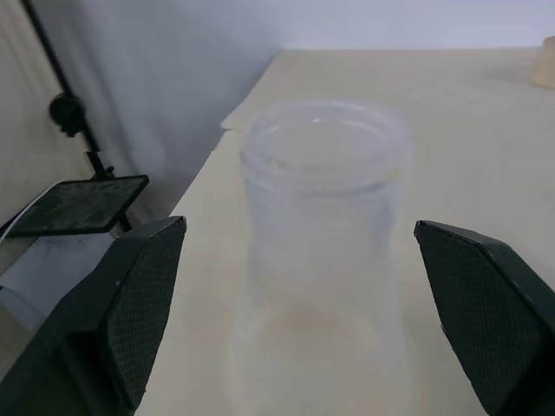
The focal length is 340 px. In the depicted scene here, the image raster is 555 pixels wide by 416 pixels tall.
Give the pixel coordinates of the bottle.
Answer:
(323,259)

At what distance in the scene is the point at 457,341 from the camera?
0.261ft

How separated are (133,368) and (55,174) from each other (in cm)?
93.3

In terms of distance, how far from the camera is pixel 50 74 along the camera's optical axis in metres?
0.803

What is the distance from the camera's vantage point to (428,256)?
0.097 meters

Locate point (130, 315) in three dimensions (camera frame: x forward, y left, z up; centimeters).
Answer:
(6.5, 2.8, -2.0)

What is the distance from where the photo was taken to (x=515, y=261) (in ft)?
0.227

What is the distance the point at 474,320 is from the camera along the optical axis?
0.072 m

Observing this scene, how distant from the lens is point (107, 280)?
0.063 meters

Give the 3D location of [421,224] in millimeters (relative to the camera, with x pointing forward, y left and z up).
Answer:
(104, -44, -4)

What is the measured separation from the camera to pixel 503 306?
0.211 ft

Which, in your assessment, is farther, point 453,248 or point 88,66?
point 88,66

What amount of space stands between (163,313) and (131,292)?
0.71 inches

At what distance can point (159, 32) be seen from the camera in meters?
0.788

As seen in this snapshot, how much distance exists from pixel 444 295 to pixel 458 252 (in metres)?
0.013

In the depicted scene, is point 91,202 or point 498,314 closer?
point 498,314

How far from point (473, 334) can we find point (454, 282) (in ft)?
0.040

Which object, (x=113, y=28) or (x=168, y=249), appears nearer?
(x=168, y=249)
